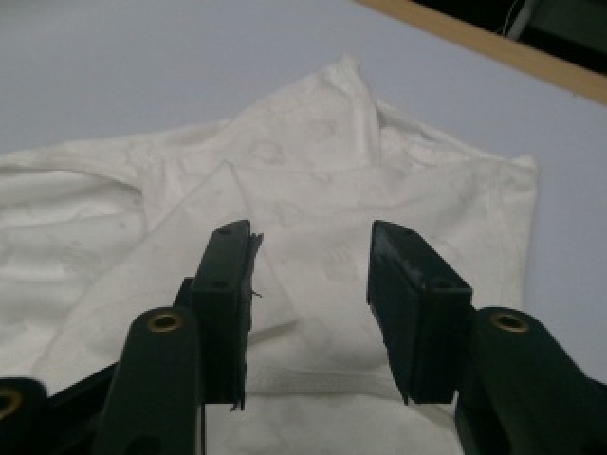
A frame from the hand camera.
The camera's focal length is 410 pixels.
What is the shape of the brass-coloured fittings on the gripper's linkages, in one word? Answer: Round
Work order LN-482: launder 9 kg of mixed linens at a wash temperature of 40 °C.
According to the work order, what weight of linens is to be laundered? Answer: 9 kg
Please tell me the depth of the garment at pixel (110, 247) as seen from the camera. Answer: 15.1 centimetres
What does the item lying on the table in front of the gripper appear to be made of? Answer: It appears to be made of soft fabric.
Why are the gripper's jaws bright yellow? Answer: The gripper's jaws are not bright yellow; they are black.
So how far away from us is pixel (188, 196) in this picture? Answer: 17.1 centimetres
